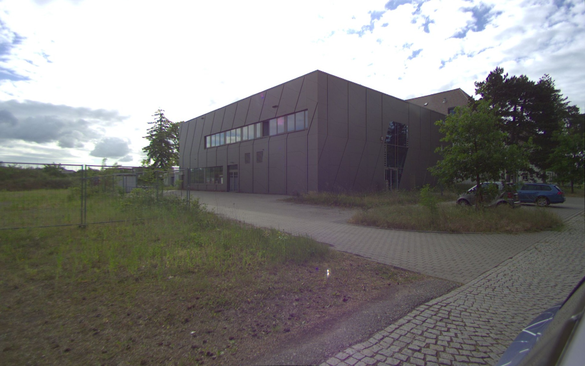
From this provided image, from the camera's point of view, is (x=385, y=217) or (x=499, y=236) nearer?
(x=499, y=236)

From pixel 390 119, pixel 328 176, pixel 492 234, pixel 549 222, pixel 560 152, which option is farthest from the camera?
pixel 560 152

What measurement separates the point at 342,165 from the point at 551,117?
36272 millimetres

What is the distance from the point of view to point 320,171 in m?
24.5

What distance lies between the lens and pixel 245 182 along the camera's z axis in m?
32.4

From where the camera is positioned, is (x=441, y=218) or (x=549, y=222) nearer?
(x=441, y=218)

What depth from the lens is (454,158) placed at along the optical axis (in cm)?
1247

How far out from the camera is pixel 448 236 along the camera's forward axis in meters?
8.30

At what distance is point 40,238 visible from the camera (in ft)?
24.8

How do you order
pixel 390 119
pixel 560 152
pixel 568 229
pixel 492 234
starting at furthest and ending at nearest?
pixel 560 152 > pixel 390 119 > pixel 568 229 > pixel 492 234

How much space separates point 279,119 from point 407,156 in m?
14.8

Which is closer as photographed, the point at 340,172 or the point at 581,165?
the point at 340,172

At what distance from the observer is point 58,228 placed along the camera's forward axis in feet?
28.1

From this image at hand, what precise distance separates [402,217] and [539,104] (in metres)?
44.8

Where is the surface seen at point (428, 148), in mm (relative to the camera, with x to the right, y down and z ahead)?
(17168, -3616, 37091)

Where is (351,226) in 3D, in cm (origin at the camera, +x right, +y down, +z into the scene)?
(200, 144, 959)

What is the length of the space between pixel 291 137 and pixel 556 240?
20.8 metres

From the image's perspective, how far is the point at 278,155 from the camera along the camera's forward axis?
92.5 feet

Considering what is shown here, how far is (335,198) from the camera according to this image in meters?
17.6

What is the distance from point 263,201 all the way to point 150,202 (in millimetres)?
8313

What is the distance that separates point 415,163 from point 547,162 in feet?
72.8

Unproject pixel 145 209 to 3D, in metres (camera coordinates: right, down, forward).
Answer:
(-5.21, 1.06, 11.05)

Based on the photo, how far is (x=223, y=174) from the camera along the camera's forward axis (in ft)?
118
